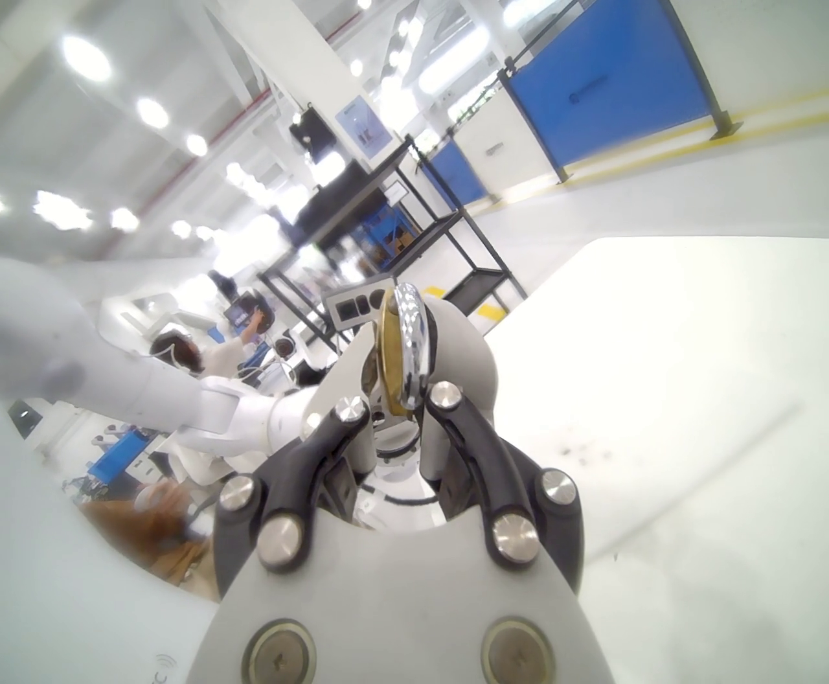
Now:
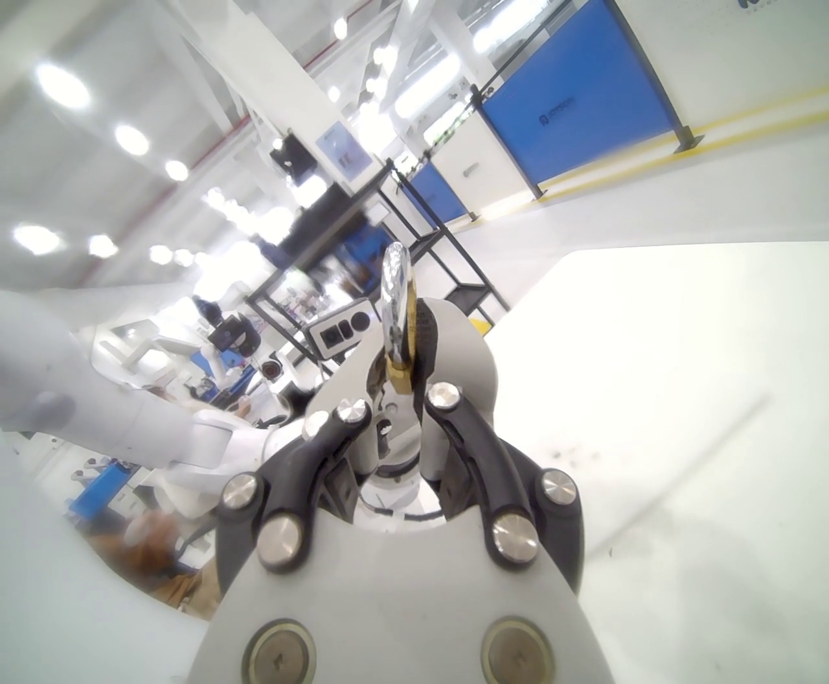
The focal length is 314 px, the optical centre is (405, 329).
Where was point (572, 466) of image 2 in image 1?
[582, 464]
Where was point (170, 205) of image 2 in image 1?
[190, 179]
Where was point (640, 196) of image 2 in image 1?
[672, 184]
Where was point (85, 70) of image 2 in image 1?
[107, 40]
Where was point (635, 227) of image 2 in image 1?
[663, 217]
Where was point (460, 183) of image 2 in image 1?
[483, 163]
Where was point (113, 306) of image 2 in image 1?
[135, 278]
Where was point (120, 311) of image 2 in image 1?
[140, 283]
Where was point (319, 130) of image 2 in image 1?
[339, 105]
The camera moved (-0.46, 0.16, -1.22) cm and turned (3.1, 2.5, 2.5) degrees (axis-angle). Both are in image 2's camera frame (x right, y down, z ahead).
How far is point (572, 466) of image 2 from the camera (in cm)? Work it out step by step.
Match in image 1: (582, 464)
Lens distortion: small
Without the rotation = (582, 464) rotated by (-3.1, -2.5, -2.5) degrees = (574, 473)
Parallax in y = 473 - 466 = 7 px, too small to triangulate
Estimated depth: about 36.2 cm
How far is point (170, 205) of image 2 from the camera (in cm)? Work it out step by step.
Match in image 1: (190, 179)
Lens distortion: small
Without the rotation = (190, 179) rotated by (-3.1, -2.5, -2.5) degrees = (169, 205)
Parallax in x = 169 - 170 = -1 px, too small to triangulate
Estimated depth: about 399.5 cm
